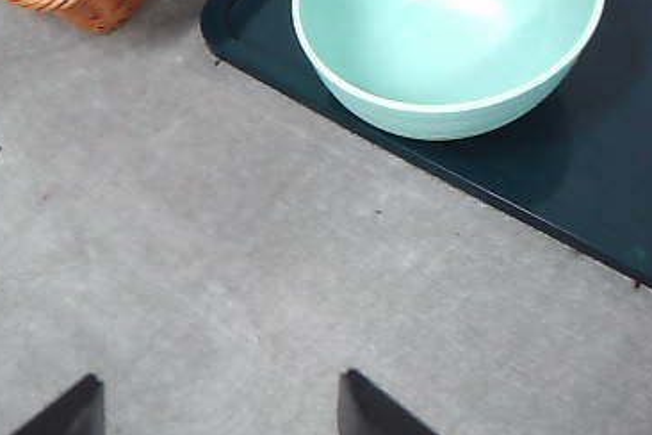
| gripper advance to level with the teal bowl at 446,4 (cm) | 28.2 |
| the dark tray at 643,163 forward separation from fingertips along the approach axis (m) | 0.206 |
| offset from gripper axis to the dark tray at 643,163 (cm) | 17.2 right and 3.0 down |
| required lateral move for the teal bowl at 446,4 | right |
